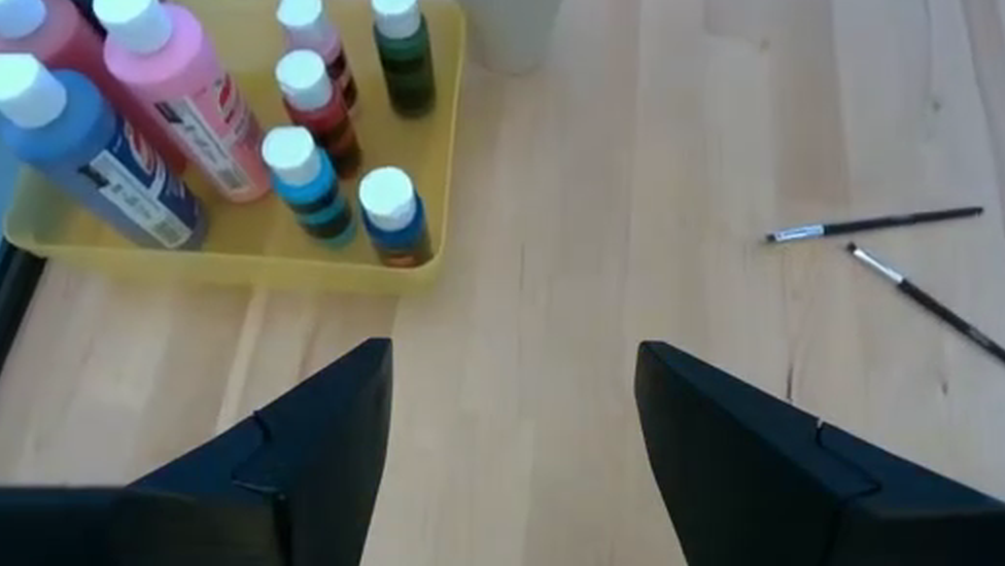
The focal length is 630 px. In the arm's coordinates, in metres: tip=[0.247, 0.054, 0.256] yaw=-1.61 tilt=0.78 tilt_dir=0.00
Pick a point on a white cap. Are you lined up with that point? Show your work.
White cap: pixel (18, 86)
Spot straight below the gripper: (493, 488)
Gap right in the image ≈ -0.206 m
Gap up in the image ≈ 0.152 m
Image right, in the arm's axes = (cos(yaw), sin(yaw)) = (cos(-1.61), sin(-1.61)) = (-0.039, -0.999)
Image up, in the arm's axes = (-sin(yaw), cos(yaw)) = (0.999, -0.039)
Move = gap right × image right + gap up × image up = -0.206 × (-0.039, -0.999) + 0.152 × (0.999, -0.039) = (0.160, 0.200) m
New position = tip + move = (0.247, 0.054) + (0.160, 0.200) = (0.407, 0.254) m
Distance to move = √(0.160² + 0.200²) = 0.256 m
Lined up (within 0.02 m)? 0.256 ≥ 0.02, so no
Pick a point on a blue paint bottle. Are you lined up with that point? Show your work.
Blue paint bottle: pixel (67, 133)
Spot straight below the gripper: (493, 488)
Gap right in the image ≈ -0.197 m
Gap up in the image ≈ 0.144 m
Image right, in the arm's axes = (cos(yaw), sin(yaw)) = (cos(-1.61), sin(-1.61)) = (-0.039, -0.999)
Image up, in the arm's axes = (-sin(yaw), cos(yaw)) = (0.999, -0.039)
Move = gap right × image right + gap up × image up = -0.197 × (-0.039, -0.999) + 0.144 × (0.999, -0.039) = (0.152, 0.191) m
New position = tip + move = (0.247, 0.054) + (0.152, 0.191) = (0.399, 0.245) m
Distance to move = √(0.152² + 0.191²) = 0.244 m
Lined up (within 0.02 m)? 0.244 ≥ 0.02, so no
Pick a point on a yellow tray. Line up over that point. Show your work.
Yellow tray: pixel (278, 261)
Spot straight below the gripper: (493, 488)
Gap right in the image ≈ -0.117 m
Gap up in the image ≈ 0.114 m
Image right, in the arm's axes = (cos(yaw), sin(yaw)) = (cos(-1.61), sin(-1.61)) = (-0.039, -0.999)
Image up, in the arm's axes = (-sin(yaw), cos(yaw)) = (0.999, -0.039)
Move = gap right × image right + gap up × image up = -0.117 × (-0.039, -0.999) + 0.114 × (0.999, -0.039) = (0.118, 0.112) m
New position = tip + move = (0.247, 0.054) + (0.118, 0.112) = (0.365, 0.166) m
Distance to move = √(0.118² + 0.112²) = 0.163 m
Lined up to begin with (within 0.02 m)? 0.163 ≥ 0.02, so no
